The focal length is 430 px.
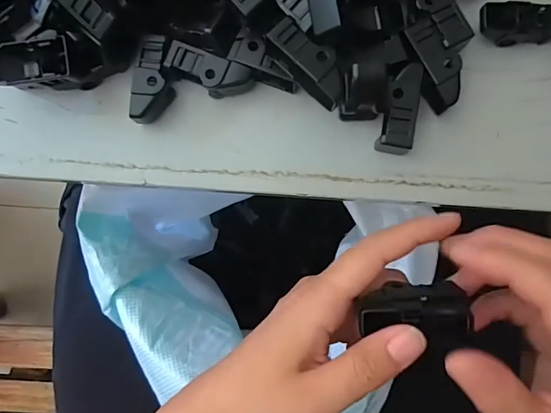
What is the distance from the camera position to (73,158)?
0.848 ft

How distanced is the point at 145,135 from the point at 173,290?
167mm

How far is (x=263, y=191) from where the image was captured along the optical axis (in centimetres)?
25.4

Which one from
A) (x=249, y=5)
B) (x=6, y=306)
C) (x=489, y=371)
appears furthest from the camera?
(x=6, y=306)

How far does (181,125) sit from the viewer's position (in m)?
0.26

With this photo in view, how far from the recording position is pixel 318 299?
19.8cm

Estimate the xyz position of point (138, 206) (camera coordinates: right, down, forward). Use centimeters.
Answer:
(-13.4, 0.0, 42.2)

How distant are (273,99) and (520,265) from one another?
15.4 cm

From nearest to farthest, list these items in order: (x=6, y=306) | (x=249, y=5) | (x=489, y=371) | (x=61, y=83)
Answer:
(x=489, y=371), (x=249, y=5), (x=61, y=83), (x=6, y=306)

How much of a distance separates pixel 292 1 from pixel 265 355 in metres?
0.18

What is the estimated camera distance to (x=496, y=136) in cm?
25.2

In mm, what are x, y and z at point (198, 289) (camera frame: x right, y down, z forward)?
(-72, 78, 409)

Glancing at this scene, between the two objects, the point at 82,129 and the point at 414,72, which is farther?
the point at 82,129

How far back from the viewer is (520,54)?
0.832 ft

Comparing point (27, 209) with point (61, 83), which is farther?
point (27, 209)

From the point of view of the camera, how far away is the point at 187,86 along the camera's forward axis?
26.0 cm

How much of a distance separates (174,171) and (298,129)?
0.08 metres

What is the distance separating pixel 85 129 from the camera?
0.850 ft

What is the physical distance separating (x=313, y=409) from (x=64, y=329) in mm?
351

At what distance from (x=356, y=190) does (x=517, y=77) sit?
114 mm

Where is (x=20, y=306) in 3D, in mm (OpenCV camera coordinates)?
(-509, 199, 862)

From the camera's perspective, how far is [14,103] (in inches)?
10.32
